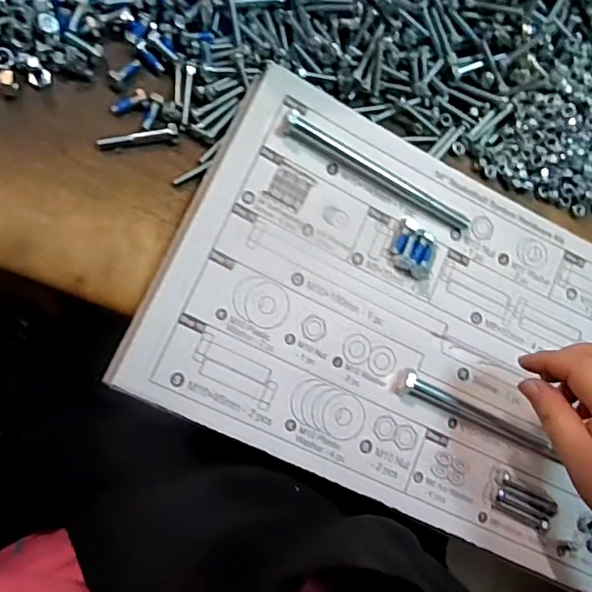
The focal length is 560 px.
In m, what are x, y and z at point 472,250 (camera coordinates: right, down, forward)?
(0.129, -0.033, 0.413)

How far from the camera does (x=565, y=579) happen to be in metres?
0.39

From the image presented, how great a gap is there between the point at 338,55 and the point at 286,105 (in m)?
0.07

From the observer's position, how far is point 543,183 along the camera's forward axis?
45.0 cm

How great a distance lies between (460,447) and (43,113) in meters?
0.37

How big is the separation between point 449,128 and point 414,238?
109 millimetres

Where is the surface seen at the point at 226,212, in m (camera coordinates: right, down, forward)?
(-0.046, -0.055, 0.364)

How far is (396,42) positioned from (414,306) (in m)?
0.20

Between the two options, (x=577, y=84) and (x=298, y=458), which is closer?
(x=298, y=458)

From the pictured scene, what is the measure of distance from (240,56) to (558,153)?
0.25 metres

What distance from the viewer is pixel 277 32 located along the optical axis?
1.376 feet

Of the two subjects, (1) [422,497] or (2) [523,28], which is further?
(2) [523,28]

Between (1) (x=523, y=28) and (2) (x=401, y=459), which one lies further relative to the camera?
(1) (x=523, y=28)

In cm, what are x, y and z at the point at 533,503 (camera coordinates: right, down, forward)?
(16.6, 14.6, 39.1)

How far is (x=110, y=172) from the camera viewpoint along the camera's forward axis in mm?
384

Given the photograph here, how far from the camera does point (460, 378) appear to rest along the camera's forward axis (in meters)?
0.40

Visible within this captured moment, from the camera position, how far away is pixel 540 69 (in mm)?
428

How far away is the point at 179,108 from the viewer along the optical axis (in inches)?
15.32

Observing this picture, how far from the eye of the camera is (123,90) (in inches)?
15.53

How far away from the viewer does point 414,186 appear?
1.340 feet

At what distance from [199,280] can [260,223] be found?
0.185 feet
